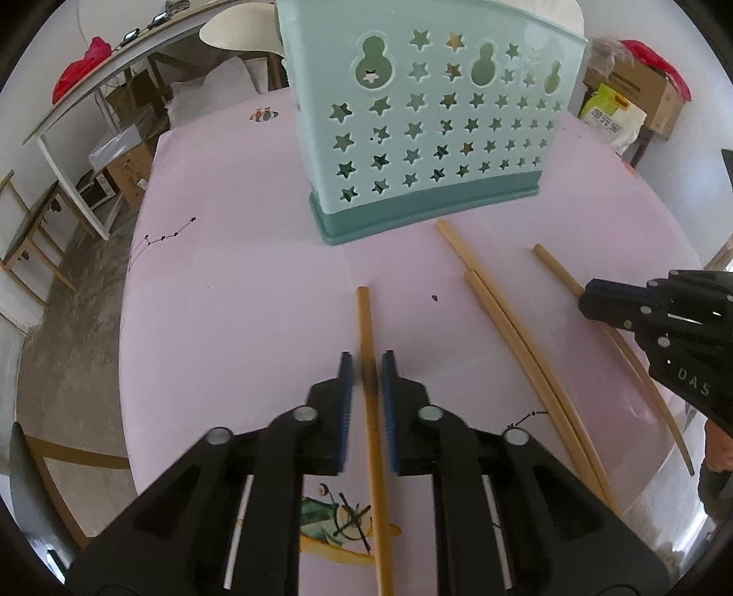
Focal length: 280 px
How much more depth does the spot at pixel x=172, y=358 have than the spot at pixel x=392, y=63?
approximately 42mm
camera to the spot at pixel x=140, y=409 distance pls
approximately 113mm
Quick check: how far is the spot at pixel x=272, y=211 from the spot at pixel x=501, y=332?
approximately 168mm
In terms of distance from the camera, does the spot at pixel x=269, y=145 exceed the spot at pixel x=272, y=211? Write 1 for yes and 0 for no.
1
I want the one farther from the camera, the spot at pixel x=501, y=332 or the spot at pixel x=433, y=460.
the spot at pixel x=501, y=332
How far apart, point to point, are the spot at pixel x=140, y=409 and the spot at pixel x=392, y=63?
approximately 220mm
